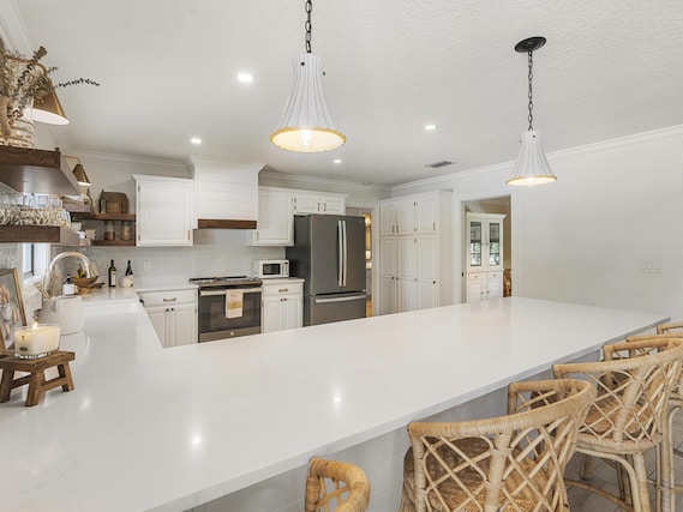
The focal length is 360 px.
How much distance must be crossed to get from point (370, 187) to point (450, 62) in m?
3.90

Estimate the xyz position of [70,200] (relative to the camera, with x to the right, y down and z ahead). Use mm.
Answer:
(-1828, -371, 2423)

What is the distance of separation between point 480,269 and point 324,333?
4.29m

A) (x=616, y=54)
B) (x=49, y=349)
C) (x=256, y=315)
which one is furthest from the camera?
(x=256, y=315)

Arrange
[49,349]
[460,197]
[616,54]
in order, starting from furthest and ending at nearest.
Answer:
[460,197]
[616,54]
[49,349]

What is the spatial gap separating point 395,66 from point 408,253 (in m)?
3.56

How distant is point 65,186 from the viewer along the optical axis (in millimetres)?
1512

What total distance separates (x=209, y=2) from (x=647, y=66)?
2.38 m

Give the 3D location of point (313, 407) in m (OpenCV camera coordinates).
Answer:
(-0.08, 0.42, 1.00)

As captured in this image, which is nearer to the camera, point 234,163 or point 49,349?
point 49,349

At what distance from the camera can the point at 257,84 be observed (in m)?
2.31

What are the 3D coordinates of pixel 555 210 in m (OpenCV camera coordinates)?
(2.33, -0.50, 4.02)

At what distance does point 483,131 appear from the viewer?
10.7 feet

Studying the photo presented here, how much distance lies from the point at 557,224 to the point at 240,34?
12.1ft

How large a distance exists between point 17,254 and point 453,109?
111 inches

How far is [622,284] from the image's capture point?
3.53 meters

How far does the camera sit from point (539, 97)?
2.55 meters

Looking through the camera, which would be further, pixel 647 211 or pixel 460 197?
pixel 460 197

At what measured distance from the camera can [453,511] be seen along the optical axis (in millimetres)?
903

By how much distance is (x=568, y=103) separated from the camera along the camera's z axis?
265 centimetres

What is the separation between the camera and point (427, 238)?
5.12 m

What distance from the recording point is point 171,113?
2795 mm

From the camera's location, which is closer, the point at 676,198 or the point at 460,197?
the point at 676,198
